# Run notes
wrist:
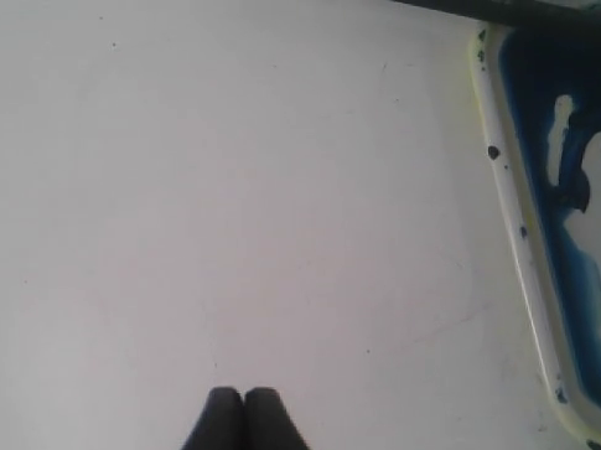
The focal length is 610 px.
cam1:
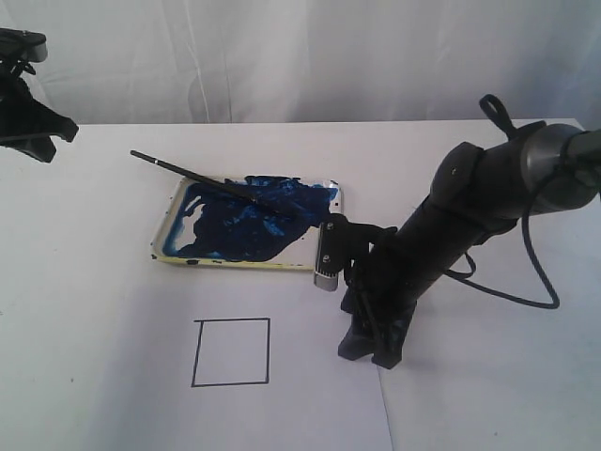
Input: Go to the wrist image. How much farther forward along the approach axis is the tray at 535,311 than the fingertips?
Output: 5in
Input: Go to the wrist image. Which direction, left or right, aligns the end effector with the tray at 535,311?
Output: Right
